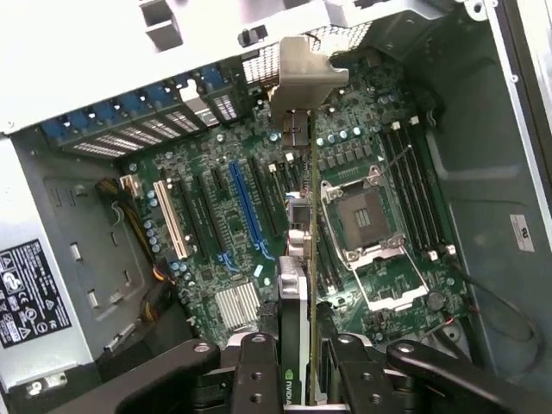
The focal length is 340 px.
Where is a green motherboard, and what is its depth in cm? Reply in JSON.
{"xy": [228, 177], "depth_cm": 37.1}
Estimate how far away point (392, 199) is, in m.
0.374
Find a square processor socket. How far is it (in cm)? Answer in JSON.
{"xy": [360, 213], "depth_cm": 37.4}
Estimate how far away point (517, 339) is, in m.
0.313
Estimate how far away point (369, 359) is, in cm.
9.6
